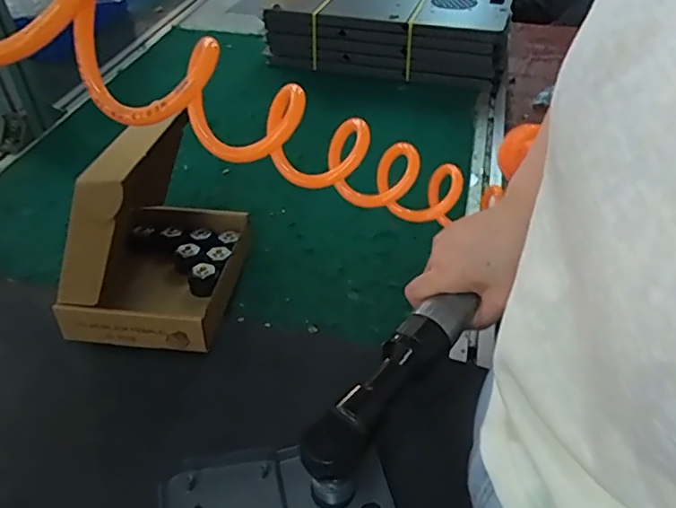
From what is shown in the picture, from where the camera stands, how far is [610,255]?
174 millimetres

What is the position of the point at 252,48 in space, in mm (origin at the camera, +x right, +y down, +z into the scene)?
(-150, -358, 995)

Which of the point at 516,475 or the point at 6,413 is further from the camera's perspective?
the point at 6,413

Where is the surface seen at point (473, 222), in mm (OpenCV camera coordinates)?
(104, -24, 438)

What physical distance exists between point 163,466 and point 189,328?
110 mm

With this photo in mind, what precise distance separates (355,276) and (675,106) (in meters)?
0.436

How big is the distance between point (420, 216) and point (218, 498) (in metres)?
0.248

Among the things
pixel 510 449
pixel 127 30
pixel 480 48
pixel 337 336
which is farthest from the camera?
pixel 127 30

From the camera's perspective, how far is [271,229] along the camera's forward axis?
2.135ft

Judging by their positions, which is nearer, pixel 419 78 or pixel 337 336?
pixel 337 336

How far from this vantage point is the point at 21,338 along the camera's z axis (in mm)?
530

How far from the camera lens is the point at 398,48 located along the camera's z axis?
34.54 inches

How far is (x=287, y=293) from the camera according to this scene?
22.41 inches

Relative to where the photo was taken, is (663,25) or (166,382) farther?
(166,382)

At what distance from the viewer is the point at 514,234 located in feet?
1.352

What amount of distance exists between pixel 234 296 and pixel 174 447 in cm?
17.1

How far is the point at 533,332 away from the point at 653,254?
0.097 meters

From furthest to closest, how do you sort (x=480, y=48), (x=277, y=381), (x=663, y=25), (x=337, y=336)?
(x=480, y=48), (x=337, y=336), (x=277, y=381), (x=663, y=25)

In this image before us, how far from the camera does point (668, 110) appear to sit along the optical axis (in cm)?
16.7

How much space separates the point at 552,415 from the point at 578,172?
0.332ft

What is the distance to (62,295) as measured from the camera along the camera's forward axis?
18.83 inches

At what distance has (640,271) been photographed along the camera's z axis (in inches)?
6.21

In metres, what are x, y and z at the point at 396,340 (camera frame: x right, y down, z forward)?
(0.041, 0.061, 0.401)
